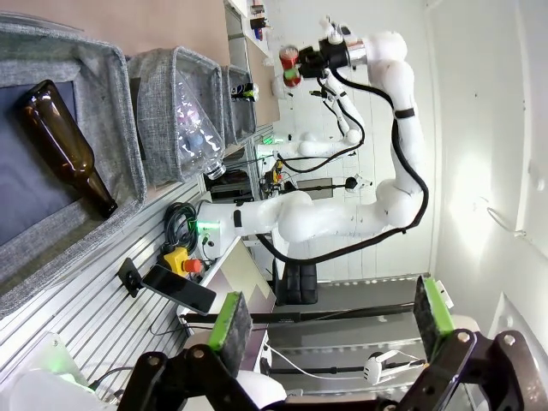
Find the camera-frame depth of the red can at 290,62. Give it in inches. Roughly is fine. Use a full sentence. From the viewpoint of this photo, the red can at 290,62 is 30 inches away.
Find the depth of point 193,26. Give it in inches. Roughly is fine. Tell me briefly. In camera coordinates, point 193,26 has a depth of 29 inches.
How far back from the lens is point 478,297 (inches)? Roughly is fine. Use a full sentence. The estimated depth of point 478,297 from the camera is 96 inches.
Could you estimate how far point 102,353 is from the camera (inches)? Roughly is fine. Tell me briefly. The z-distance from the camera to point 102,353 is 20 inches.
